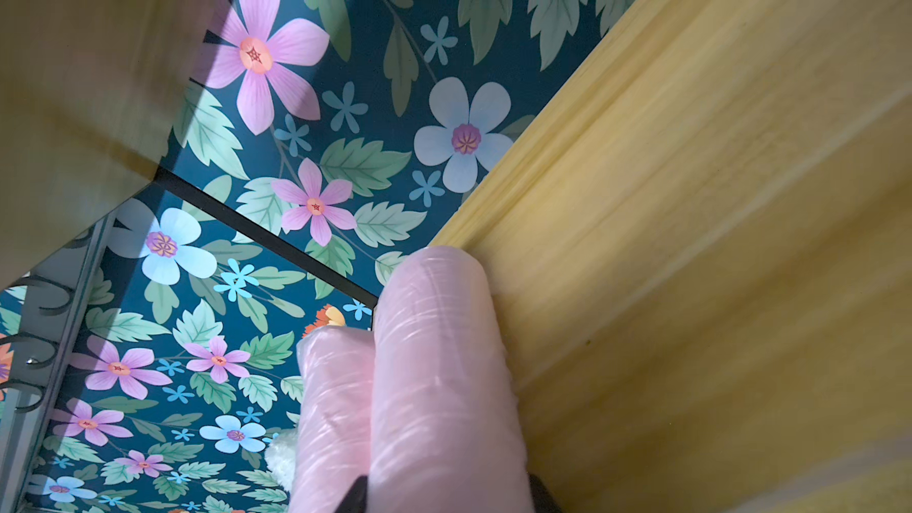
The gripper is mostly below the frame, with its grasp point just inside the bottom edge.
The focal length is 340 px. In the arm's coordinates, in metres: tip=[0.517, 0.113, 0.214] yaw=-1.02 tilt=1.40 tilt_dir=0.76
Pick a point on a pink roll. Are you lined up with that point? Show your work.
Pink roll: at (437, 397)
Going straight down, the gripper lands at: (456, 496)
Offset right in the image ≈ 0.015 m (as if seen from straight overhead; perspective puts the point's pixel left of the landing spot)
Offset up in the image ≈ 0.014 m
Image right, in the arm's axes = (cos(yaw), sin(yaw)) = (cos(-1.02), sin(-1.02)) = (0.523, -0.852)
Image up, in the arm's axes = (-sin(yaw), cos(yaw)) = (0.852, 0.523)
Move = offset right · image right + offset up · image up = 0.015 · (0.523, -0.852) + 0.014 · (0.852, 0.523) = (0.020, -0.005) m
Goal = tip + move = (0.517, 0.113) + (0.020, -0.005) = (0.537, 0.108) m
Distance to move = √(0.020² + (-0.005)²) = 0.021 m
Lined up (within 0.02 m)? 0.021 ≥ 0.02, so no
